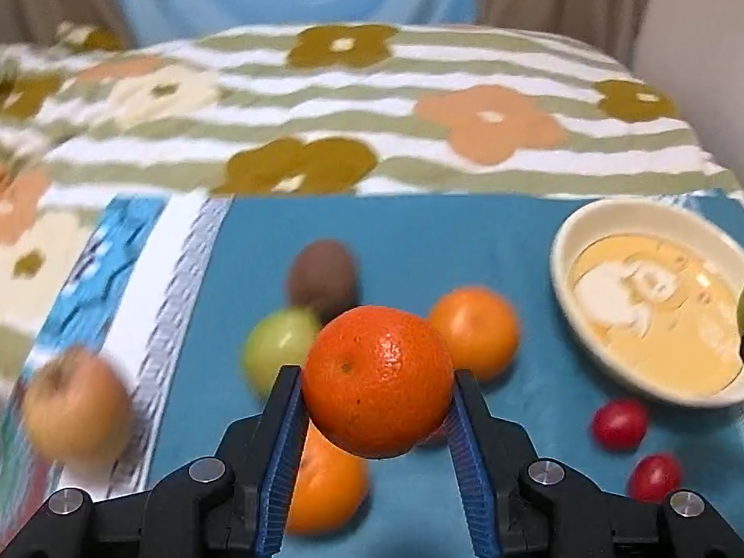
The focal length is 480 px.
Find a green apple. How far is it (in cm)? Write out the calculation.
Pixel: (283, 339)
Edges: (245, 377), (312, 313)
Span in pixels = sqrt((312 - 245)^2 + (377 - 313)^2) = 93 px
Physical span: about 5.3 cm
Depth = focal length * physical span / span in pixels = 480 * 5.3 / 93 = 27.4 cm
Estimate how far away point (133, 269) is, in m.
0.36
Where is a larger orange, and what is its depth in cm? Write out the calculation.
Pixel: (379, 371)
Edges: (344, 449), (412, 313)
Span in pixels = sqrt((412 - 344)^2 + (449 - 313)^2) = 152 px
Physical span: about 3.4 cm
Depth = focal length * physical span / span in pixels = 480 * 3.4 / 152 = 10.7 cm
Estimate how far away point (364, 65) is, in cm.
103.1
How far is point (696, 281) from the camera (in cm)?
33.9
